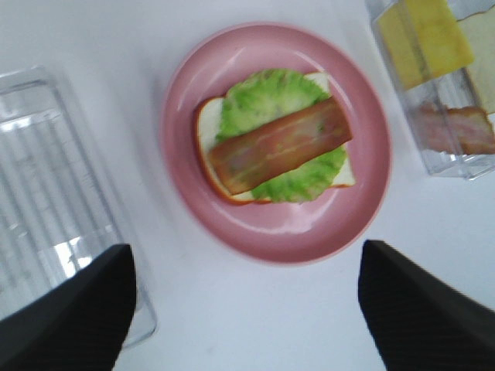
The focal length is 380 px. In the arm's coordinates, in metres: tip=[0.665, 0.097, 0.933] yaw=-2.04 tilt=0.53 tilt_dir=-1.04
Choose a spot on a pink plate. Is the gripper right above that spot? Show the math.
Pink plate: at (282, 232)
Going straight down, the gripper lands at: (166, 224)
Offset right in the image ≈ 0.099 m
Offset up in the image ≈ -0.008 m
Image right, in the arm's axes = (cos(yaw), sin(yaw)) = (cos(-2.04), sin(-2.04)) = (-0.452, -0.892)
Image up, in the arm's axes = (-sin(yaw), cos(yaw)) = (0.892, -0.452)
Move = offset right · image right + offset up · image up = 0.099 · (-0.452, -0.892) + (-0.008) · (0.892, -0.452) = (-0.052, -0.085) m
Target = tip + move = (0.665, 0.097) + (-0.052, -0.085) = (0.613, 0.012) m
Distance to move = √((-0.052)² + (-0.085)²) = 0.100 m
Lined up (within 0.02 m)? 0.100 ≥ 0.02, so no
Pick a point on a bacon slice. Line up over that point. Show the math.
Bacon slice: at (250, 158)
Going straight down, the gripper lands at: (166, 224)
Offset right in the image ≈ 0.060 m
Offset up in the image ≈ 0.053 m
Image right, in the arm's axes = (cos(yaw), sin(yaw)) = (cos(-2.04), sin(-2.04)) = (-0.452, -0.892)
Image up, in the arm's axes = (-sin(yaw), cos(yaw)) = (0.892, -0.452)
Move = offset right · image right + offset up · image up = 0.060 · (-0.452, -0.892) + 0.053 · (0.892, -0.452) = (0.020, -0.077) m
Target = tip + move = (0.665, 0.097) + (0.020, -0.077) = (0.685, 0.020) m
Distance to move = √(0.020² + (-0.077)²) = 0.080 m
Already lined up (within 0.02 m)? 0.080 ≥ 0.02, so no
